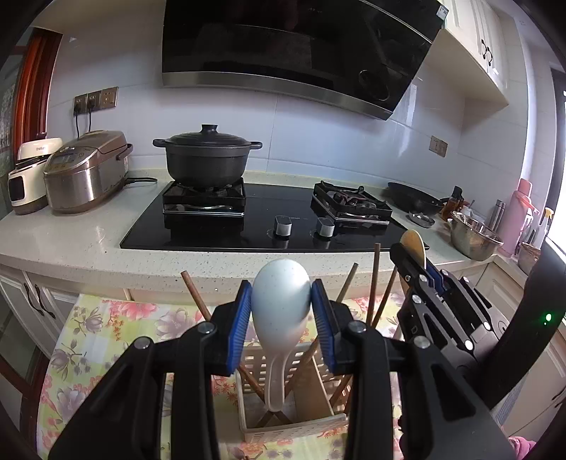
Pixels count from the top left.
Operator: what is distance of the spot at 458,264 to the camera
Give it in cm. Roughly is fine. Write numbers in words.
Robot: Fifty-three centimetres.
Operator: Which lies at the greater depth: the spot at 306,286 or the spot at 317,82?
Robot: The spot at 317,82.
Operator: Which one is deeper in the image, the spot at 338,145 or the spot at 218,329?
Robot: The spot at 338,145.
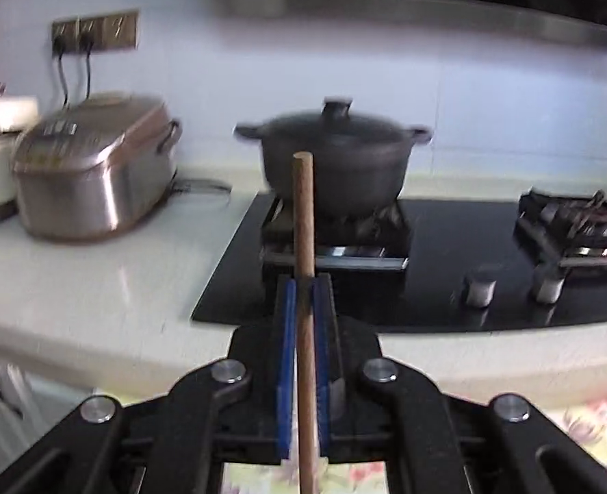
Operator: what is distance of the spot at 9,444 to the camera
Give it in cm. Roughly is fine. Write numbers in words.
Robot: Sixty-two centimetres.
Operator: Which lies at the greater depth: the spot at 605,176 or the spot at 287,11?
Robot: The spot at 605,176.
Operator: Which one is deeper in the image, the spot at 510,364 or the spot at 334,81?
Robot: The spot at 334,81.
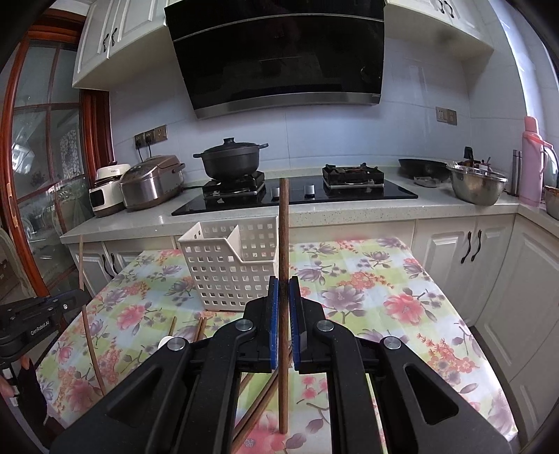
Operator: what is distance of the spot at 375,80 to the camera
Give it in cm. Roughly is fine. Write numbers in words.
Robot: Seventy-four centimetres.
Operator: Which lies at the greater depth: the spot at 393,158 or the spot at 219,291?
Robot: The spot at 393,158.
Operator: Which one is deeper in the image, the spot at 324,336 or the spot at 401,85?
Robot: The spot at 401,85.
